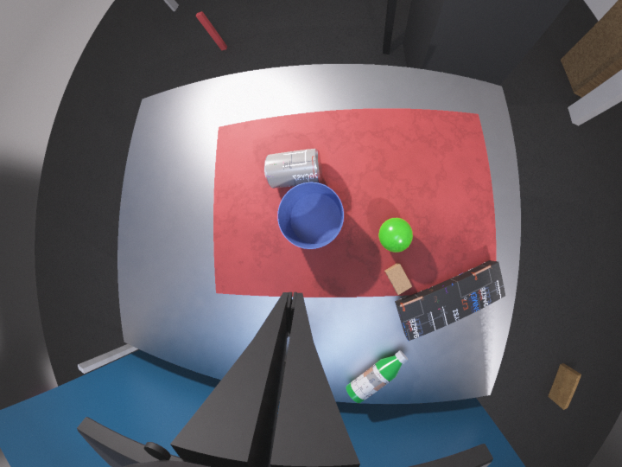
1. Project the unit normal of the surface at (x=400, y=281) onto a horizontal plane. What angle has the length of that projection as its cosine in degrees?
90
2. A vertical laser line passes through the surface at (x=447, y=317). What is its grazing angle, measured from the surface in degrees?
90
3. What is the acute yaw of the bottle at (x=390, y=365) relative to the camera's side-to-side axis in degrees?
45
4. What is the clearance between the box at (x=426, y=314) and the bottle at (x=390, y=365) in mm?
33
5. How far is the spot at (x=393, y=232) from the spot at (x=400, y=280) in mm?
110
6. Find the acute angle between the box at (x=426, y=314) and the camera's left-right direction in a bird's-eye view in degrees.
20
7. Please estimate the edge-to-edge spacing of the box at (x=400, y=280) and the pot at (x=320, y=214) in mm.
126
